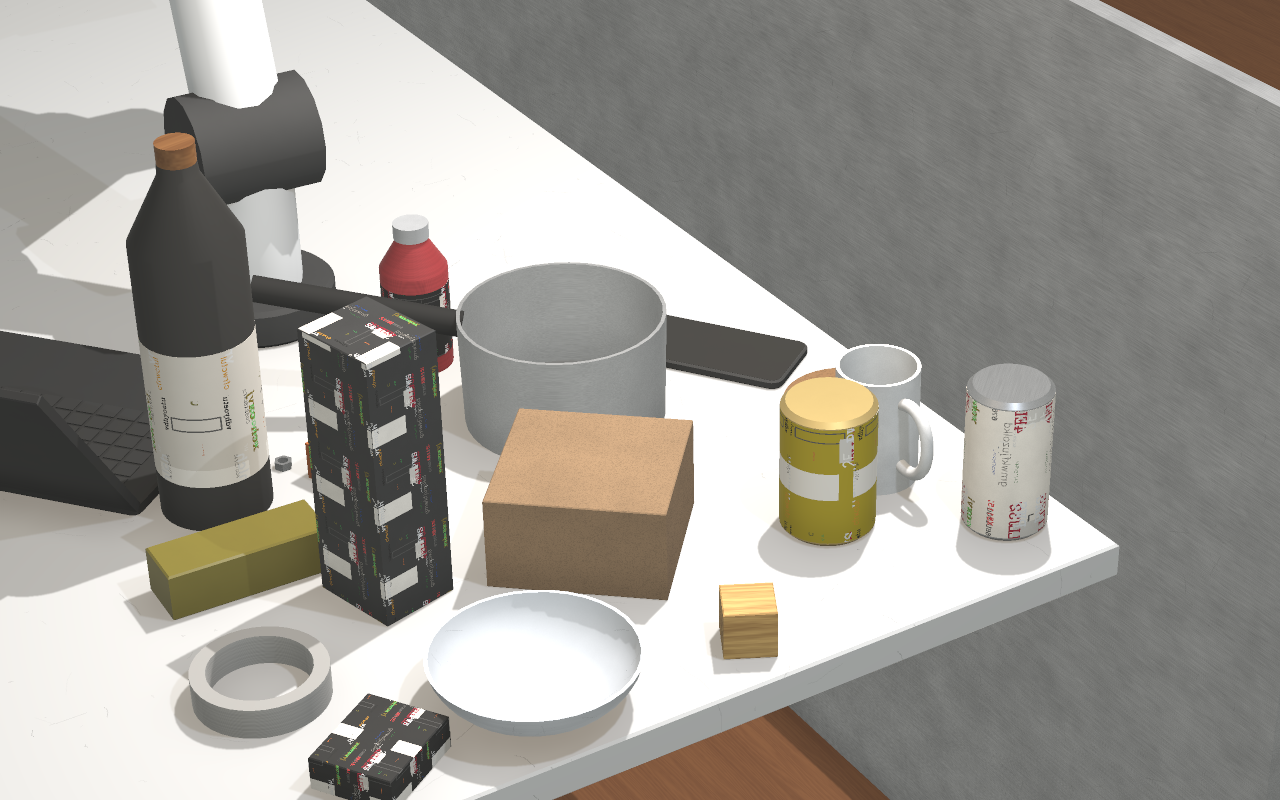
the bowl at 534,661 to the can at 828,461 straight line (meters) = 0.27
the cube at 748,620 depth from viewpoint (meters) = 1.92
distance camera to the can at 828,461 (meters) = 2.01
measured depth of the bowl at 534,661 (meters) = 1.93
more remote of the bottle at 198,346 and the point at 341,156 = point at 341,156
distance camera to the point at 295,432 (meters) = 2.21
